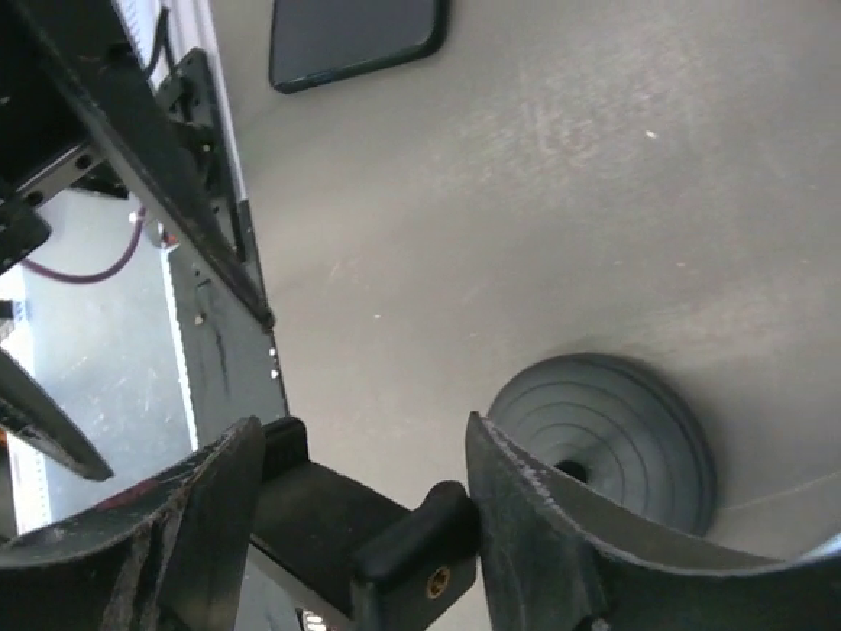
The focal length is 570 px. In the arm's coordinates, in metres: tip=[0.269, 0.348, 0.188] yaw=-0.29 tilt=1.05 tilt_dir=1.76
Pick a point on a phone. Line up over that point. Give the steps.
Phone: at (327, 42)
Where the gripper would land: (577, 395)
Error right in the picture ~ -0.168 m
Error up in the picture ~ 0.230 m
Picture right, in the arm's axes = (cos(yaw), sin(yaw)) = (cos(-0.29), sin(-0.29)) = (0.958, -0.286)
Picture up, in the arm's axes = (-sin(yaw), cos(yaw)) = (0.286, 0.958)
Move = error right * picture right + error up * picture up = -0.168 * (0.958, -0.286) + 0.230 * (0.286, 0.958) = (-0.095, 0.268) m
Goal = tip + move = (0.269, 0.348) + (-0.095, 0.268) = (0.174, 0.616) m
Distance to move = sqrt((-0.095)**2 + 0.268**2) = 0.284 m
Lined up before moving (within 0.02 m)? 0.284 >= 0.02, so no
